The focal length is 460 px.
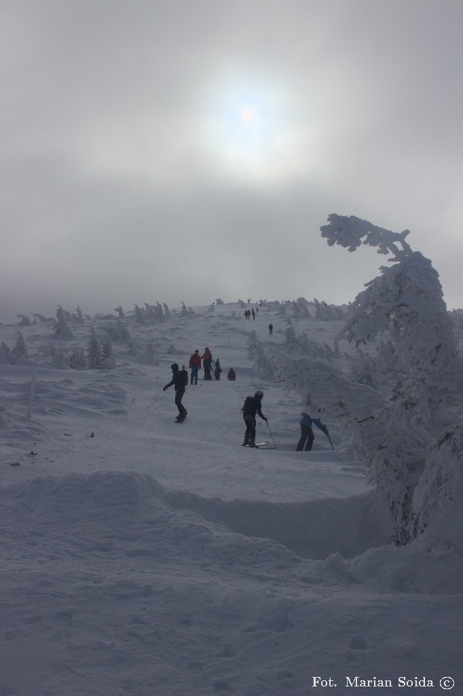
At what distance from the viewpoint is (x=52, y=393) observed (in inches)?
563

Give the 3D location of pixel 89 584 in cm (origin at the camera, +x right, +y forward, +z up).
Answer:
(-105, 337, -175)

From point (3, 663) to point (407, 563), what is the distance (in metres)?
3.29

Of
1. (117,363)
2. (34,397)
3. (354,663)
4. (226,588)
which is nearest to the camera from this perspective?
(354,663)

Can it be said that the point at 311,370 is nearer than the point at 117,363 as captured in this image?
Yes

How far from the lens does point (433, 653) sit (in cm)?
286

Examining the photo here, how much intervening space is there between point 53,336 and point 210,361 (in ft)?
66.4

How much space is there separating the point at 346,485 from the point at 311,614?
4.97 meters

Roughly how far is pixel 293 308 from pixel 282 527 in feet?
167

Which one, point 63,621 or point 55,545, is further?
point 55,545

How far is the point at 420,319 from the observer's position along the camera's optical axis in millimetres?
4473

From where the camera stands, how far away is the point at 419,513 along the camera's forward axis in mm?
4617

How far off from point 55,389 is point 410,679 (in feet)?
46.4

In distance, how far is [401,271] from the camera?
4.68 meters

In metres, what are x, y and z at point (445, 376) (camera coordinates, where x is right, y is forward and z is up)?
(2.14, 4.57, -0.28)

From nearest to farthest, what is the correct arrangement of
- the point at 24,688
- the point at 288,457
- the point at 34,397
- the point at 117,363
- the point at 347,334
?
1. the point at 24,688
2. the point at 347,334
3. the point at 288,457
4. the point at 34,397
5. the point at 117,363

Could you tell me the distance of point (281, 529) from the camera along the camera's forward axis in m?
6.02

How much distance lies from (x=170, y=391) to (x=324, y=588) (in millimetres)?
16213

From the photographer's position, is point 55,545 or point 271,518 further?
point 271,518

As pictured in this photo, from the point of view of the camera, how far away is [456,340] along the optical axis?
15.0 feet

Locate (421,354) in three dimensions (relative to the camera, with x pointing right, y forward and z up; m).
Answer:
(1.91, 4.57, -0.06)

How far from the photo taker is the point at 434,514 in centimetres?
445

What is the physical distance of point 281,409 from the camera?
1692 centimetres
